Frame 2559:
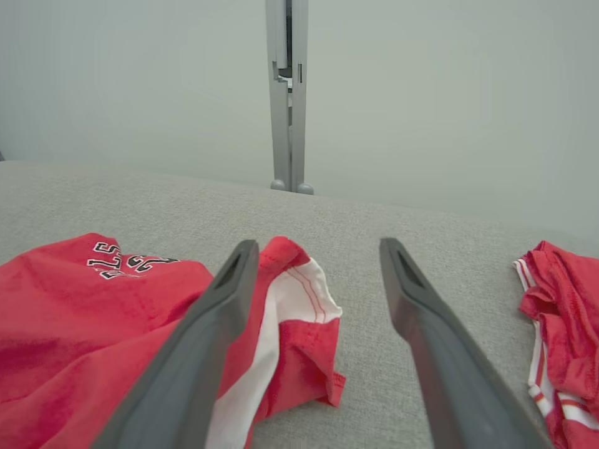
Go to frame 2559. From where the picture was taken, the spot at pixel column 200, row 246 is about three hundred twenty-three millimetres away.
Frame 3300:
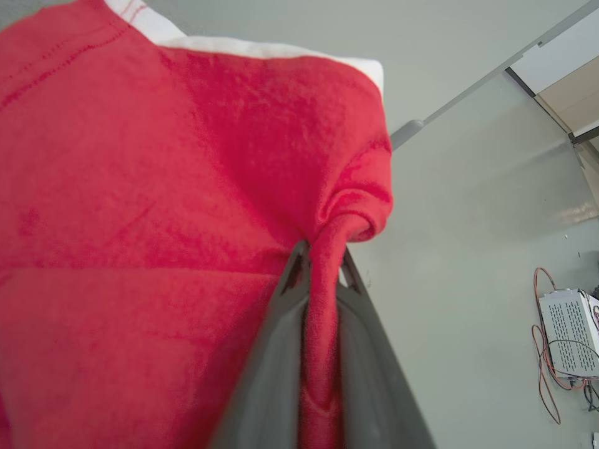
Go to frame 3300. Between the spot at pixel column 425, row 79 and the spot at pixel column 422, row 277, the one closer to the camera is the spot at pixel column 425, row 79.
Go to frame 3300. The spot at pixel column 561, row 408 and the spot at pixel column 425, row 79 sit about one thousand three hundred forty-seven millimetres from each other.
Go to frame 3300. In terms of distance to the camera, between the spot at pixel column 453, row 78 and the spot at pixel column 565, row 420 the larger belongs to the spot at pixel column 565, row 420.
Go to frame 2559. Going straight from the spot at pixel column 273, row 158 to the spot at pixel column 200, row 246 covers four hundred sixty-one millimetres.
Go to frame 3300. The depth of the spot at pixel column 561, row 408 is one thousand one hundred eighteen millimetres.
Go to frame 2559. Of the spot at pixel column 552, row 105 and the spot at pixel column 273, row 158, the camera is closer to the spot at pixel column 552, row 105.
